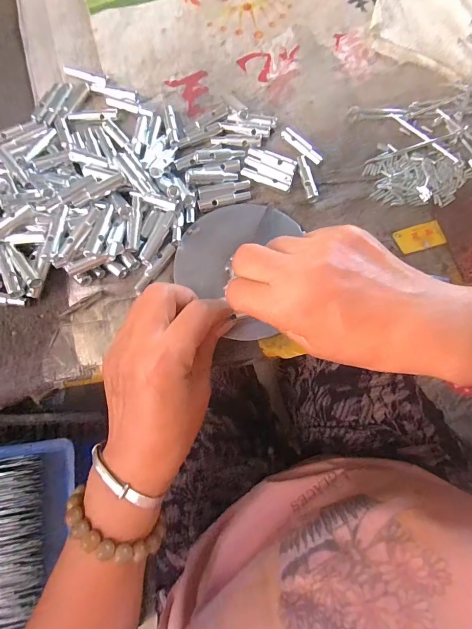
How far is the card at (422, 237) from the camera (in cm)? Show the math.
Opposite edges: (396, 245), (442, 231)
Physical span ≈ 4.5 cm
Apparent span = sqrt((442 - 396)^2 + (245 - 231)^2) = 48 px
Focal length ≈ 340 px
Distance = focal length * physical span / apparent span = 340 * 4.5 / 48 = 31.9 cm
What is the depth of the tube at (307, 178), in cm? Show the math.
Opposite edges: (299, 155), (314, 201)
Physical span ≈ 4.7 cm
Apparent span = sqrt((314 - 299)^2 + (201 - 155)^2) = 48 px
Distance = focal length * physical span / apparent span = 340 * 4.7 / 48 = 33.3 cm
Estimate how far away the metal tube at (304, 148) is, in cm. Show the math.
Opposite edges: (282, 130), (321, 162)
Physical span ≈ 5.1 cm
Apparent span = sqrt((321 - 282)^2 + (162 - 130)^2) = 50 px
Distance = focal length * physical span / apparent span = 340 * 5.1 / 50 = 34.7 cm
